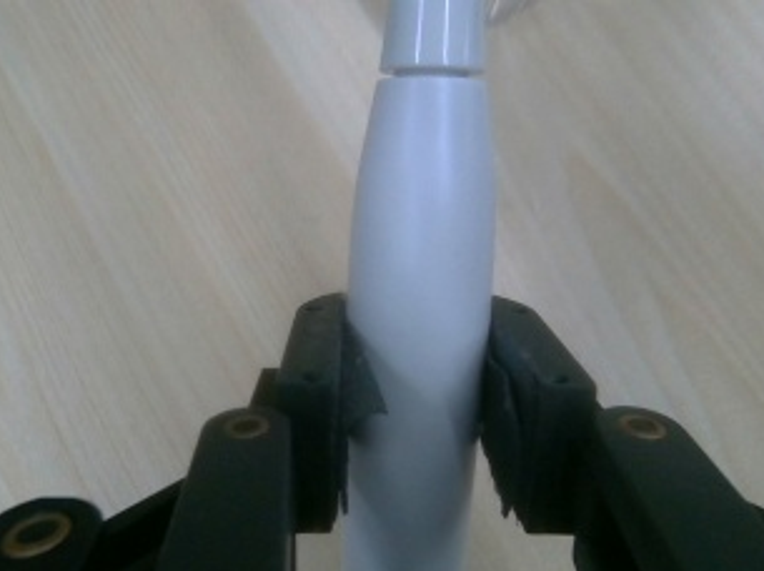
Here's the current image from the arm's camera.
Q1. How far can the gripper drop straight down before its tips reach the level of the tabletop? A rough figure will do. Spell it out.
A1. six centimetres

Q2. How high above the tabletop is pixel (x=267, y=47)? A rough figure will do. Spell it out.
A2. zero centimetres

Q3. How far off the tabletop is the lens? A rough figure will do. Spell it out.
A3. seventeen centimetres

